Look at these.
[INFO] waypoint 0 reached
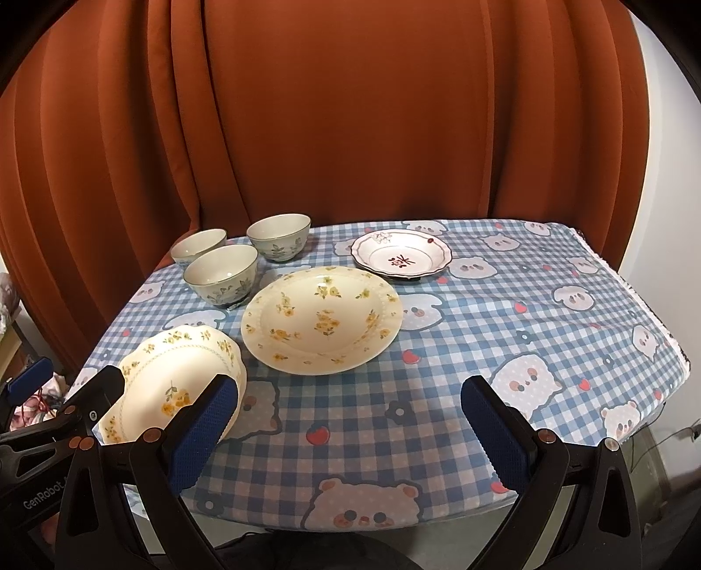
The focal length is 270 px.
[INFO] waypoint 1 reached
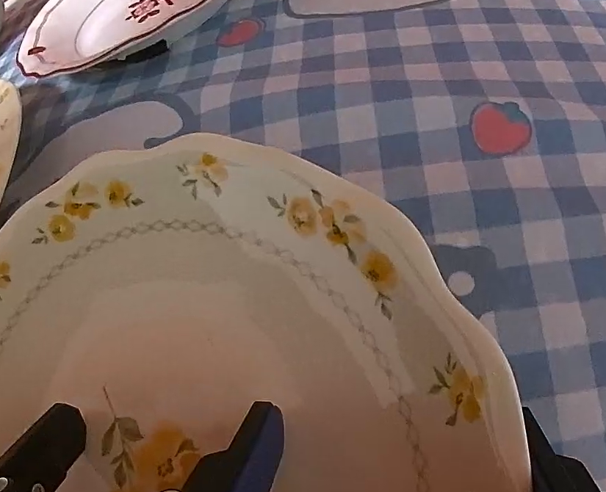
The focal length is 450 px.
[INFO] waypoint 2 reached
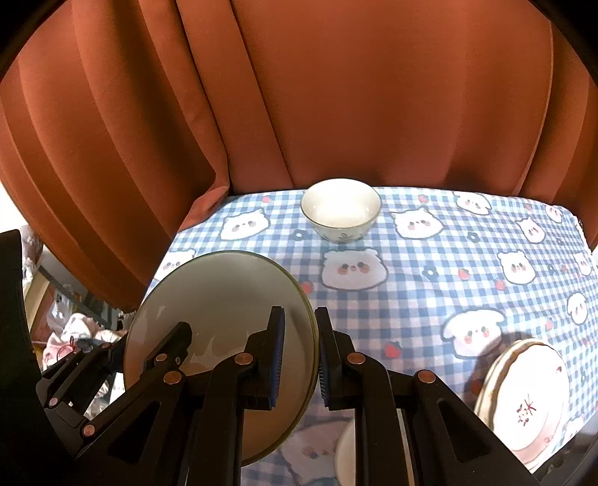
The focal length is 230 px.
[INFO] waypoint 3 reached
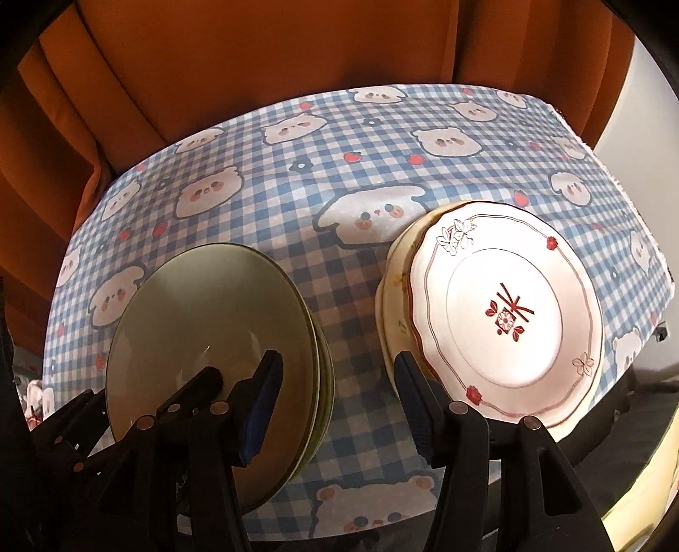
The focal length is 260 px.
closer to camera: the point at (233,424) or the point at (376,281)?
the point at (233,424)
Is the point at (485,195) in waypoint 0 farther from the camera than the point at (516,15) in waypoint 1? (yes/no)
yes
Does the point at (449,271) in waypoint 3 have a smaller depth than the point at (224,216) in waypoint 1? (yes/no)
no
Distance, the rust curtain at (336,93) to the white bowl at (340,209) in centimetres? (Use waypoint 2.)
20.6 centimetres
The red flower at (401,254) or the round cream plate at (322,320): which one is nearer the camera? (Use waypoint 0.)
the round cream plate
